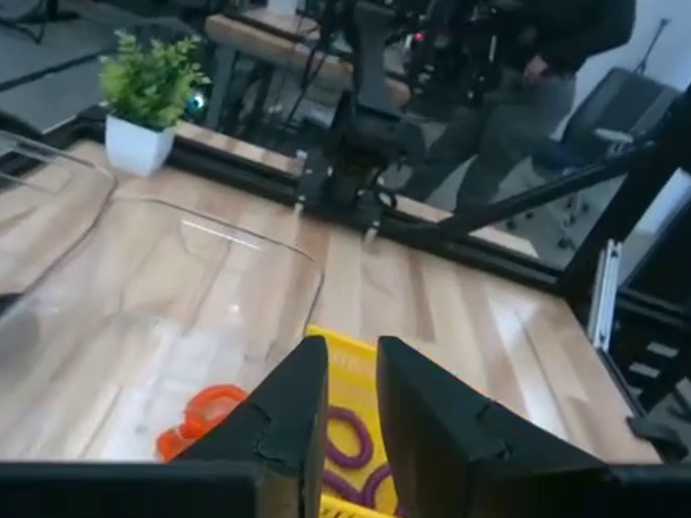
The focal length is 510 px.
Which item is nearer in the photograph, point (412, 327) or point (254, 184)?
point (412, 327)

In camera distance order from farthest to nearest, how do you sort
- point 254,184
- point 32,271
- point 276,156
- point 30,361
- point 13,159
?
point 276,156 → point 254,184 → point 13,159 → point 32,271 → point 30,361

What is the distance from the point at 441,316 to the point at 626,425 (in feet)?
0.723

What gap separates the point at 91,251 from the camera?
48.1 cm

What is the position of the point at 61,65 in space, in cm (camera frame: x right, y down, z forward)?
(-198.2, -135.0, 344.8)

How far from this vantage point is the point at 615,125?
3547 mm

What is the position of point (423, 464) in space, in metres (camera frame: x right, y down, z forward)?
(0.012, 0.031, 0.076)

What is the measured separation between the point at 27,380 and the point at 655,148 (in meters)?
0.720

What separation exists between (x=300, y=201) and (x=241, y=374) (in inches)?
13.46

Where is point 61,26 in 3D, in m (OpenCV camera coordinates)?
(-2.412, -1.978, 4.198)

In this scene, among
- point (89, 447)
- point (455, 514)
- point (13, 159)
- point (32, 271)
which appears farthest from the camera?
point (13, 159)

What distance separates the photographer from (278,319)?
496 mm

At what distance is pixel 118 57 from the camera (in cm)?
58.2

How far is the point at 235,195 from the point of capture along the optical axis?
688 mm

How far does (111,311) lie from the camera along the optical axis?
0.424m

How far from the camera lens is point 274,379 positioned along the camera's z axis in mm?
82

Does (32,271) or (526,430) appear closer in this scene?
(526,430)

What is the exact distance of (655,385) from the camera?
0.826 metres

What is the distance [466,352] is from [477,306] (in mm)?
112

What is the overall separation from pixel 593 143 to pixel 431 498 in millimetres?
3853

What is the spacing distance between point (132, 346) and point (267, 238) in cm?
25.1

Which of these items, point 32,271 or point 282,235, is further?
point 282,235

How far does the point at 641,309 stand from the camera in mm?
785
